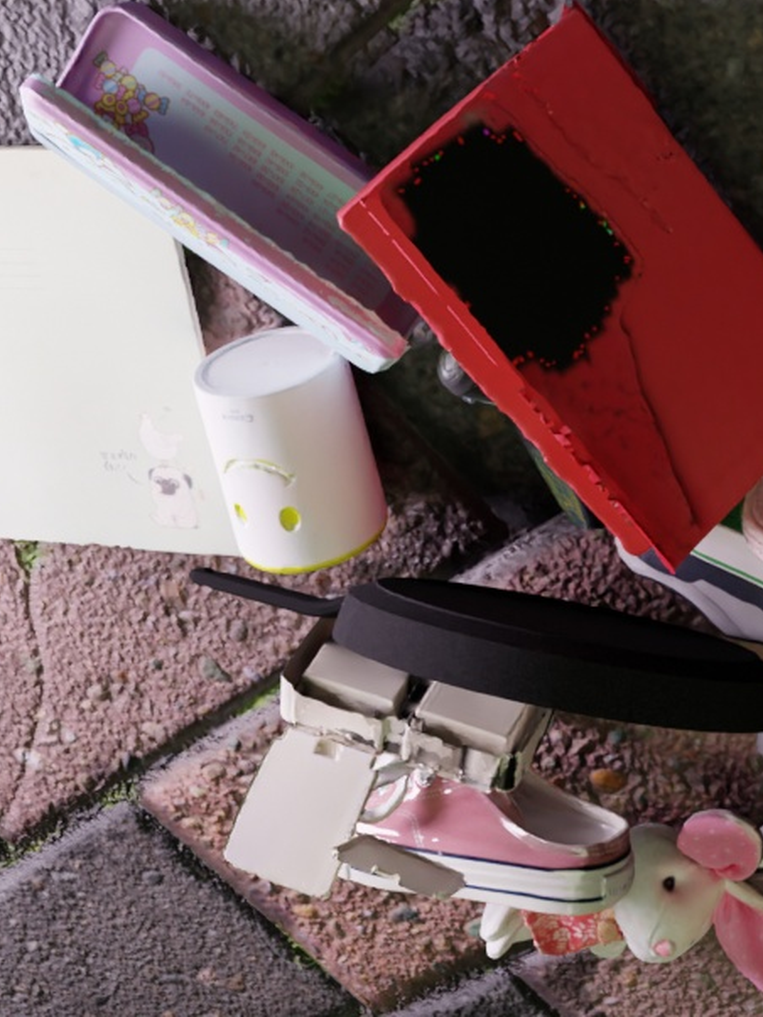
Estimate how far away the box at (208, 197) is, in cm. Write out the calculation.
Edges: (28, 78), (408, 349)
Actual size ~ 22.7 cm
Size in pixels = sqrt((408 - 28)**2 + (349 - 78)**2) = 467 px
Focal length ~ 1550 px
Depth = focal length * actual size / size in pixels = 1550 * 22.7 / 467 = 75.3 cm
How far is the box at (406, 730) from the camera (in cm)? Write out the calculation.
Edges: (405, 671), (310, 896)
Actual size ~ 13.2 cm
Size in pixels = sqrt((405 - 310)**2 + (896 - 671)**2) = 244 px
Depth = focal length * actual size / size in pixels = 1550 * 13.2 / 244 = 83.9 cm
